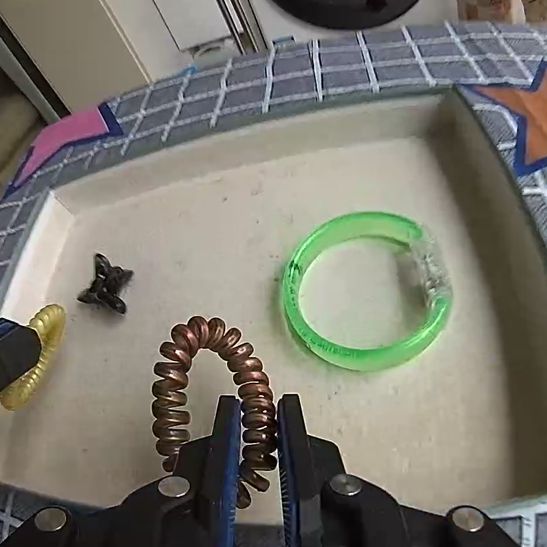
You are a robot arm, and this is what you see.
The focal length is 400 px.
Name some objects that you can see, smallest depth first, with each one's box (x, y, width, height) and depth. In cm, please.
green plastic bracelet: [281, 212, 170, 159]; 17.8 cm
black hair claw clip: [77, 253, 56, 62]; 21.1 cm

